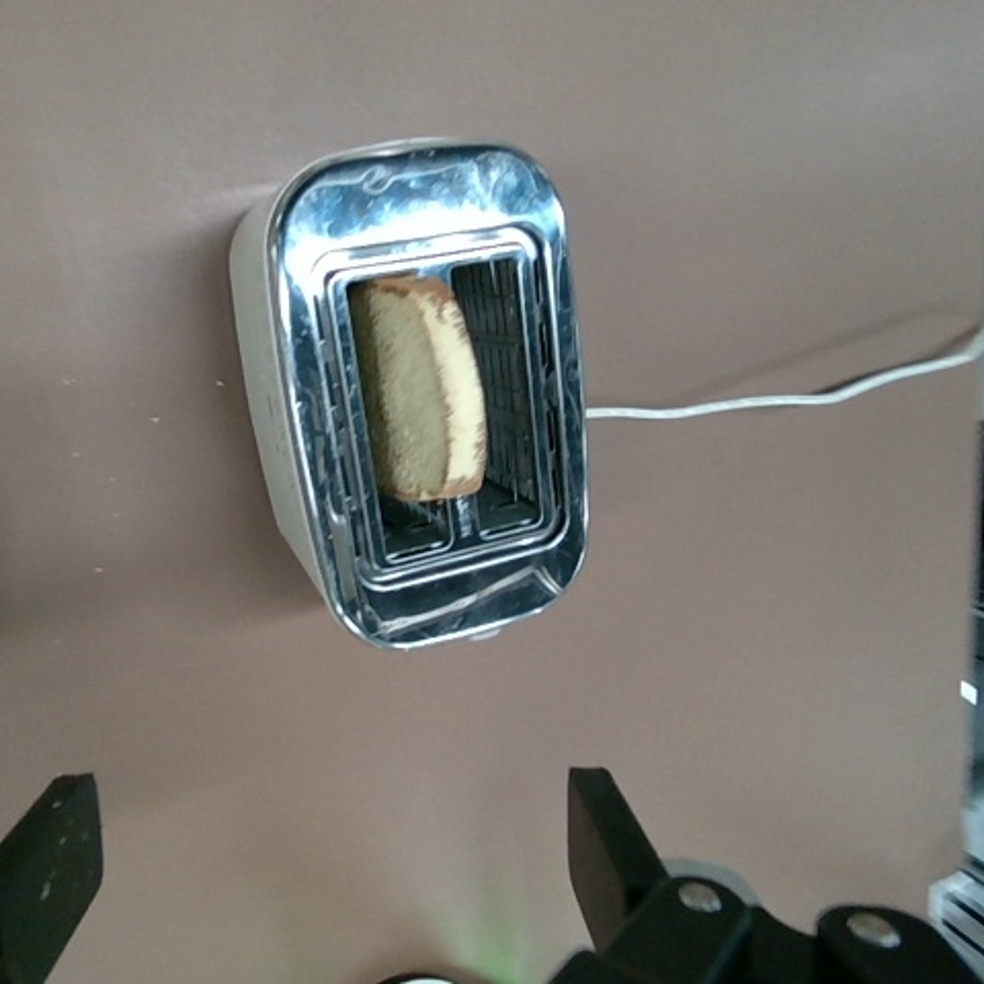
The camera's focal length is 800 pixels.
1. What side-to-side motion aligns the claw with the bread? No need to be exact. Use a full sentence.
In the left-right direction, the bread is displaced from the claw by 3 cm right.
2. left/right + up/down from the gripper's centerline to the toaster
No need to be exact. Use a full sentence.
For the TCP to aim directly at the toaster, the required in-plane correction is 2 cm right and 17 cm up.
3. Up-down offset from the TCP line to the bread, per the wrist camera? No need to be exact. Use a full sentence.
To bring the jaws onto the bread vertically in the wrist view, the gripper should travel 8 cm up.
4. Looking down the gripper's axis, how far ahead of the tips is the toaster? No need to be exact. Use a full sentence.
For the fingertips to be even with the toaster, the arm must advance 22 cm.
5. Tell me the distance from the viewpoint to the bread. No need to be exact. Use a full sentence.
The bread sits 36 cm from the camera.
